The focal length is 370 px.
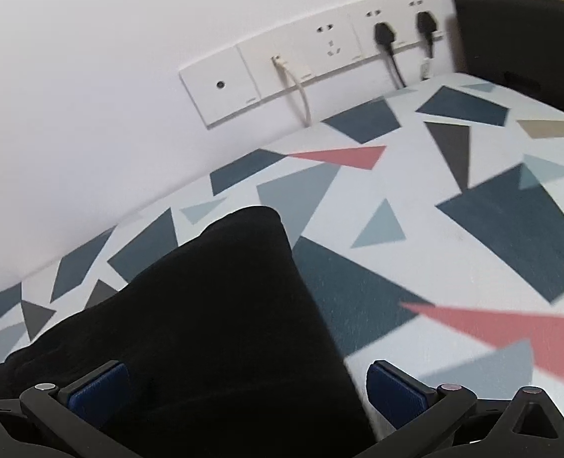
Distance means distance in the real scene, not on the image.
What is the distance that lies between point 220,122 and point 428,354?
407mm

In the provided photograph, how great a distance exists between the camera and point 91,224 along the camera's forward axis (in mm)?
520

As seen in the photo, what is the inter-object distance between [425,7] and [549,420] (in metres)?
0.597

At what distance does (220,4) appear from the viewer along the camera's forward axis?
0.422 metres

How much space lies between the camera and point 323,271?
0.307 metres

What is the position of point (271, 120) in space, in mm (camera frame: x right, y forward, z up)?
(-13, 522, 155)

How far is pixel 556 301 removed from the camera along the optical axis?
202 mm

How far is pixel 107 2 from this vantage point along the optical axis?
0.378 metres

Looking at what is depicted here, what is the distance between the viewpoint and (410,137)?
421 mm

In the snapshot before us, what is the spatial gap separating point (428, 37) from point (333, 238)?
0.403 m

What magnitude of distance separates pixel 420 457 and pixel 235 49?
1.624ft

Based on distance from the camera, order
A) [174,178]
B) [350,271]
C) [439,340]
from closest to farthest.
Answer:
1. [439,340]
2. [350,271]
3. [174,178]

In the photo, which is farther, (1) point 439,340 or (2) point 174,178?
(2) point 174,178

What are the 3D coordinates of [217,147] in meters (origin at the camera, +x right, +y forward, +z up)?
(-0.090, 0.521, 0.116)

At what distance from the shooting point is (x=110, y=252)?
466 millimetres

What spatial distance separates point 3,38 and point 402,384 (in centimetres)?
56.1

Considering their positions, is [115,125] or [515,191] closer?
[515,191]

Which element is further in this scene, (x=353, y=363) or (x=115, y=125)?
(x=115, y=125)

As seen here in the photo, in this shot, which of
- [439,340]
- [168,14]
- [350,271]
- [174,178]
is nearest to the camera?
[439,340]

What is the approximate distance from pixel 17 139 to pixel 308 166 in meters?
0.403

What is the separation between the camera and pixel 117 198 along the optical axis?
0.515 m

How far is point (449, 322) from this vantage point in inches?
8.89

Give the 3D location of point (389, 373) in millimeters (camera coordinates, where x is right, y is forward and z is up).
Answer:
(37, 116, -48)
